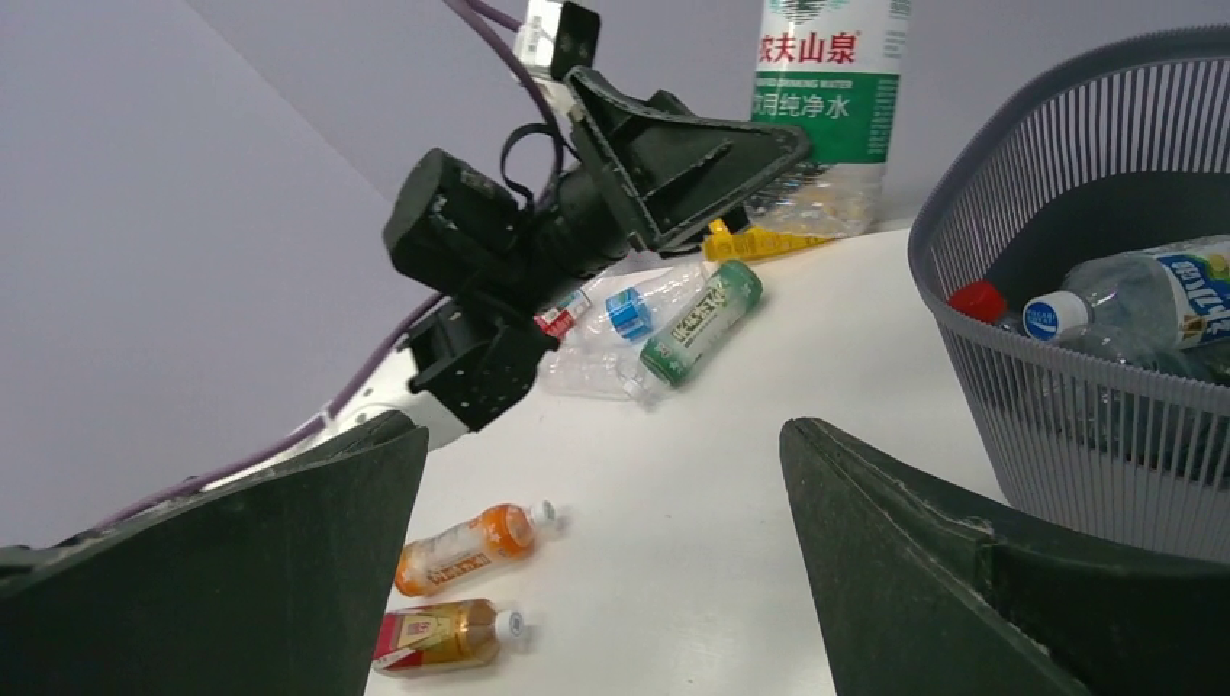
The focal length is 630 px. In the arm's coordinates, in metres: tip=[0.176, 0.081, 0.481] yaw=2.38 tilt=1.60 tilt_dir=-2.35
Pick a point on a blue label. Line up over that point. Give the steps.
Blue label: pixel (1197, 268)
Where the gripper would land: below the picture
Gap right in the picture ≈ 0.244 m
Gap up in the picture ≈ 0.189 m
Picture right, in the arm's axes = (cos(yaw), sin(yaw)) = (cos(2.38), sin(2.38)) = (-0.724, 0.690)
Picture up, in the arm's axes = (-sin(yaw), cos(yaw)) = (-0.690, -0.724)
Move = gap right × picture right + gap up × picture up = 0.244 × (-0.724, 0.690) + 0.189 × (-0.690, -0.724) = (-0.307, 0.032) m
Target = tip + move = (0.176, 0.081) + (-0.307, 0.032) = (-0.131, 0.113) m
Distance to move = √((-0.307)² + 0.032²) = 0.309 m
Lined up before moving (within 0.02 m)? 0.309 ≥ 0.02, so no
